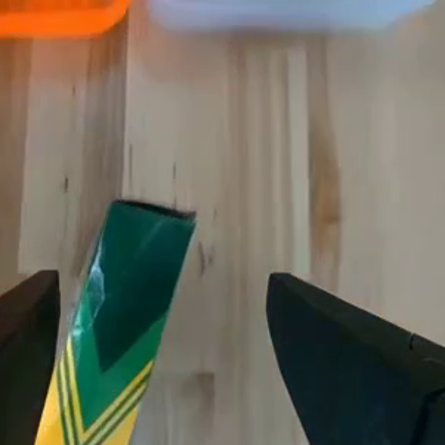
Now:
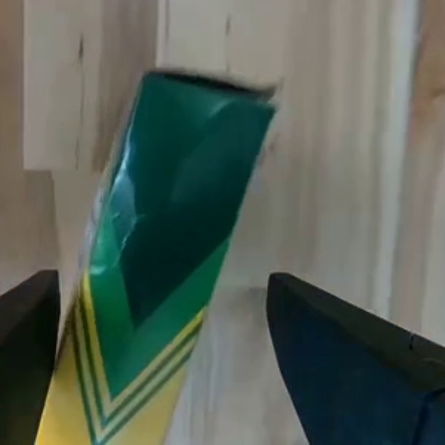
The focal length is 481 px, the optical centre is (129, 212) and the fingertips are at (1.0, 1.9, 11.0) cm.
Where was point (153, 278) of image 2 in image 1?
[118, 337]
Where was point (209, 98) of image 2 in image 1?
[155, 217]
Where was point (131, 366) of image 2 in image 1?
[101, 403]
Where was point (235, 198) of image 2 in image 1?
[173, 283]
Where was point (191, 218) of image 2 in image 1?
[142, 294]
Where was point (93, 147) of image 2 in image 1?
[73, 257]
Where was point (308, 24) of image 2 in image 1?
[232, 171]
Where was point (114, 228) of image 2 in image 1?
[89, 302]
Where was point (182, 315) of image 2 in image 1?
[135, 367]
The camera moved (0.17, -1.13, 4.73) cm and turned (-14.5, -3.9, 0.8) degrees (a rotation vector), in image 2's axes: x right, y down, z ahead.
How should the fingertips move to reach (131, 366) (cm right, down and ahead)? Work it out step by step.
Same point in image 1: (101, 403)
Lens distortion: small
Corrected for the turn = (101, 403) rotated by (14.5, 3.9, -0.8) degrees = (136, 272)
Disparity in y = 272 - 366 = -94 px
Pixels from centre = 272 - 212 = 60 px
Depth = (focal length * move down - pixels from centre * move ahead) / disparity = (481 * (-1.13) - 60 * 4.73) / (-94) = (-543.53 - 283.8) / (-94) = -827.33 / (-94) = 8.8 cm
Right of the camera = (x - centre x) * depth / focal length = (131 - 129) * 8.8 / 481 = 0.0 cm
Down from the camera = (y - centre y) * depth / focal length = (366 - 212) * 8.8 / 481 = 2.8 cm
From the fingertips = (right, down, depth) - fingertips = (0.0, 2.8, 8.8) - (1.0, 1.9, 11.0) = (-1.0, 0.9, -2.2) cm
Between the fingers? yes
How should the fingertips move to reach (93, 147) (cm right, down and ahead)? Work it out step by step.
Same point in image 1: (73, 257)
Lens distortion: small, but the point shifts too little to triangulate reliably
Depth by eye ≈ 16.6 cm
Right of the camera = (x - centre x) * depth / focal length = (93 - 129) * 16.6 / 481 = -1.2 cm
Down from the camera = (y - centre y) * depth / focal length = (147 - 212) * 16.6 / 481 = -2.2 cm
From the fingertips = (right, down, depth) - fingertips = (-1.2, -2.2, 16.6) - (1.0, 1.9, 11.0) = (-2.2, -4.1, 5.6) cm
Between the fingers? no
